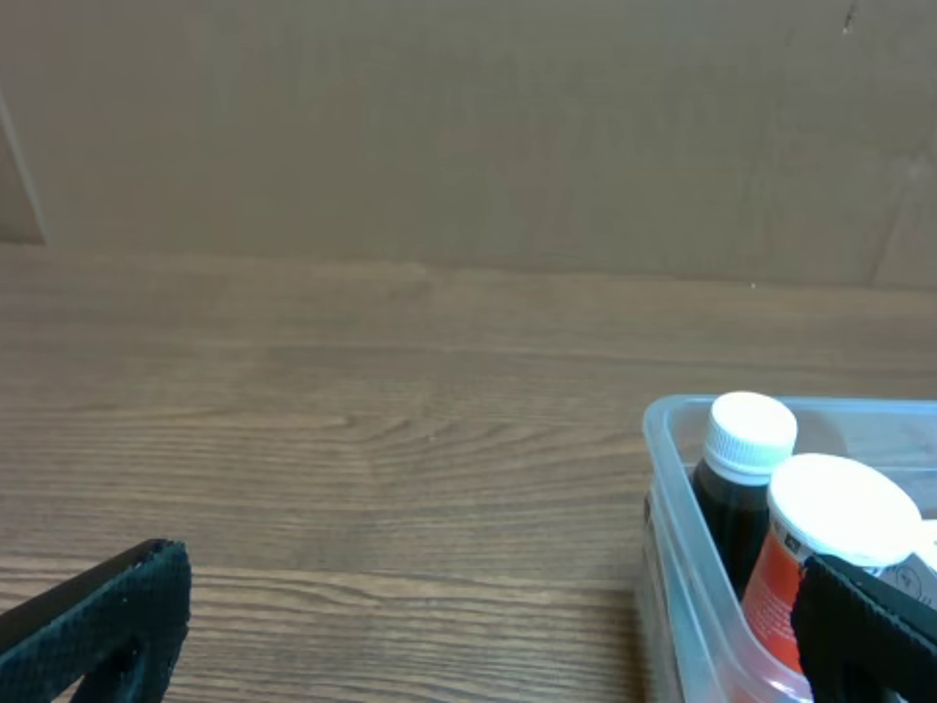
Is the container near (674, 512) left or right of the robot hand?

Right.

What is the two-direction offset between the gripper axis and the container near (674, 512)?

Right by 2.4 in / down by 2.6 in.

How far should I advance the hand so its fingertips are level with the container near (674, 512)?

3.7 in.

